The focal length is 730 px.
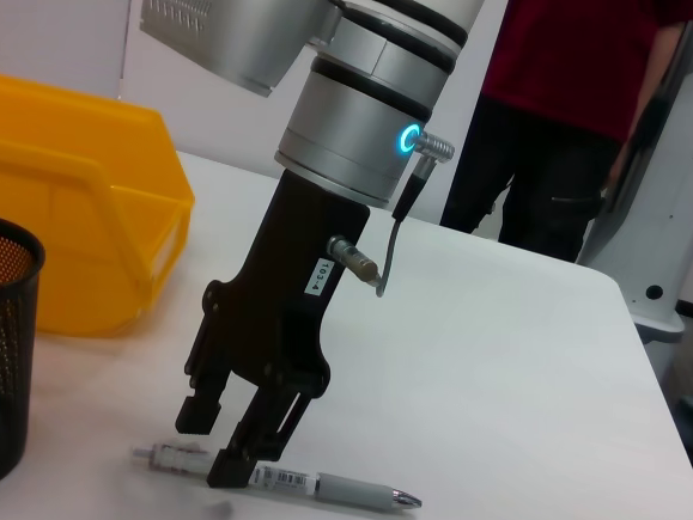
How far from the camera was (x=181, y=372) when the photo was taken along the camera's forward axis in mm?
447

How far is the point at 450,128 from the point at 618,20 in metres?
0.639

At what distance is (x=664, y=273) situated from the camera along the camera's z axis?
2.043 metres

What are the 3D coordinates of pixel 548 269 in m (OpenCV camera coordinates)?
(0.211, 0.010, 0.768)

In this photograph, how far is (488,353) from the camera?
567 mm

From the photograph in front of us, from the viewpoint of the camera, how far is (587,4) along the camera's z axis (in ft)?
4.198

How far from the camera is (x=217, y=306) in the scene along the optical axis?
32.7cm

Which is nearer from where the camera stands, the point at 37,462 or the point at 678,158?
the point at 37,462

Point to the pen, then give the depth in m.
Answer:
[318,487], 0.368 m

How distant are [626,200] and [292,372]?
1.915 m

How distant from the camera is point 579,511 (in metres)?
0.417

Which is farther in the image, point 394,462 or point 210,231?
point 210,231

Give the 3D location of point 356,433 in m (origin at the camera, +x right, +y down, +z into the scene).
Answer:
(0.006, 0.103, 0.432)

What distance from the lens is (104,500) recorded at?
0.340 metres

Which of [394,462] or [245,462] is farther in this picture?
[394,462]

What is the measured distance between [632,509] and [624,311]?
31.6 cm

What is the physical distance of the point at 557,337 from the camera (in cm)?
62.1

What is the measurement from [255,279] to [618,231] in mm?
1919
